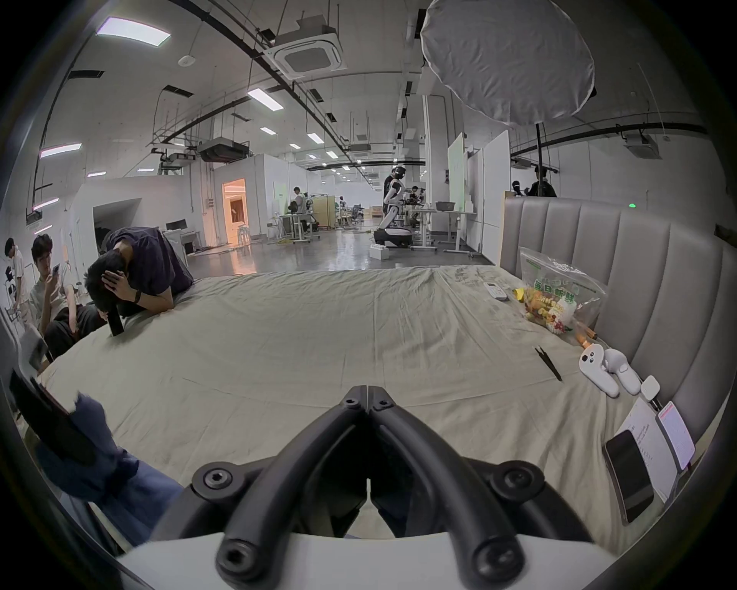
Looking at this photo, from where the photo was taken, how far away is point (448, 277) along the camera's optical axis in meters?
0.861

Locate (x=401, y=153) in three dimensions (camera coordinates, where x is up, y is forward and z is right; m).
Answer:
(4.769, 6.307, 1.097)

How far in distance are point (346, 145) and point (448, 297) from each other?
7957mm

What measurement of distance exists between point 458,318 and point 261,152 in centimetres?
843.3

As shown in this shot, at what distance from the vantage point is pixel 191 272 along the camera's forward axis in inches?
145.48

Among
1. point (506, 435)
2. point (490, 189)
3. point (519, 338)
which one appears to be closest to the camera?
point (506, 435)

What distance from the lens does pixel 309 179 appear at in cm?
664.6

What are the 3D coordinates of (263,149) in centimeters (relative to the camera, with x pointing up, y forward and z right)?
(508.8, 592.6, -367.5)

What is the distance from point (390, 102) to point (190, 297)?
7581 mm

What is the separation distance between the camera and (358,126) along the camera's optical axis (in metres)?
6.133

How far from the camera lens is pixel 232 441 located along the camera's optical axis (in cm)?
23.0

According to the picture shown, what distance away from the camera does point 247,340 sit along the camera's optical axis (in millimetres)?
480

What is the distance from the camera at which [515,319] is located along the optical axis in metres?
0.509

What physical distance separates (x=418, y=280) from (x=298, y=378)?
0.612 metres

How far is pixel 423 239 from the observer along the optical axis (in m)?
4.011

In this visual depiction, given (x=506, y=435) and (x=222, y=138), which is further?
(x=222, y=138)

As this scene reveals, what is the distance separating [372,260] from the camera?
3325 millimetres

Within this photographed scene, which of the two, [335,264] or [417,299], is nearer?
[417,299]

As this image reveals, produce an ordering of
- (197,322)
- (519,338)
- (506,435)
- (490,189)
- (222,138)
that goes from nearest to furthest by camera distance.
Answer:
(506,435)
(519,338)
(197,322)
(490,189)
(222,138)

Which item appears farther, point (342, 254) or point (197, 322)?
point (342, 254)

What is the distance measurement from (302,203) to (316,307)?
6.114 m

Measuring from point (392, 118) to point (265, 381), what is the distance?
8.312 m

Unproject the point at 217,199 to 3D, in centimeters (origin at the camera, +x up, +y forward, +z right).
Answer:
(336.6, 599.7, -535.0)
